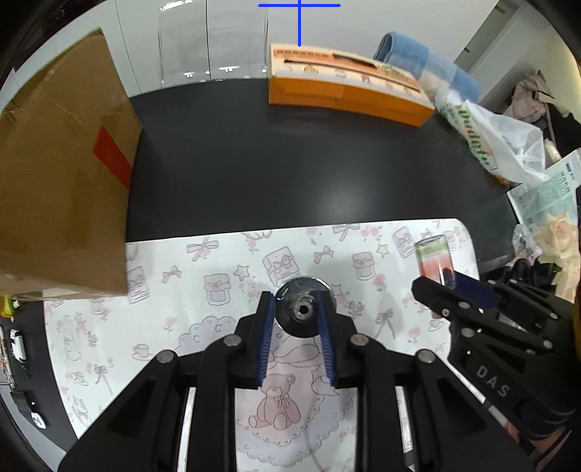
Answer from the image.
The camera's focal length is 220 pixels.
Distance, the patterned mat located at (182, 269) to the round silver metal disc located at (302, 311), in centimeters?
about 18.4 cm
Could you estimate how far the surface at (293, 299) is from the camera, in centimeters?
about 13.0 cm
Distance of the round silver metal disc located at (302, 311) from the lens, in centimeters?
about 13.1 cm
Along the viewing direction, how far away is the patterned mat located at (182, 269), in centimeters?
about 24.7 cm
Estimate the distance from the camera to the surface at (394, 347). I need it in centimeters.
about 26.1 cm
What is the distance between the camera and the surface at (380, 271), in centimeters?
about 28.9 cm
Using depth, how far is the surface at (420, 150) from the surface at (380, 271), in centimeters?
about 29.1 cm
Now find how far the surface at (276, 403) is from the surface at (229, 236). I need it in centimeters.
about 21.9 cm
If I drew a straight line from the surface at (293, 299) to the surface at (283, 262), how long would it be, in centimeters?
about 14.2 cm
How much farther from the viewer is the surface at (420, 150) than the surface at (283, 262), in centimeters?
about 11.6 cm
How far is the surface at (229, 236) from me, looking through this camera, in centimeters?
about 26.9 cm
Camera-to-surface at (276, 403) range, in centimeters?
about 21.9 cm
